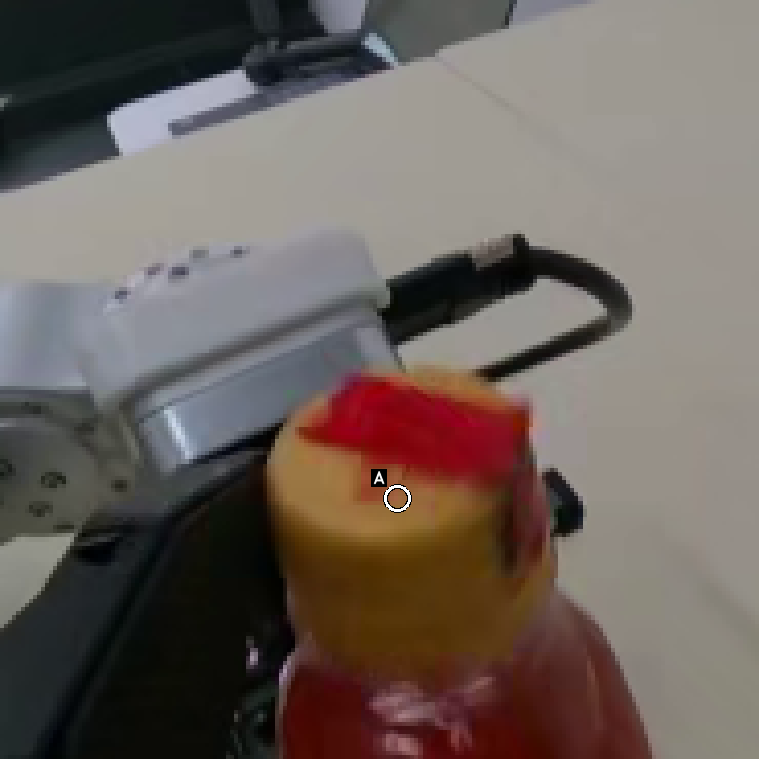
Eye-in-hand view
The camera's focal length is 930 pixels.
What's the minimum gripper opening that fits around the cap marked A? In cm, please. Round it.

Approx. 3 centimeters.

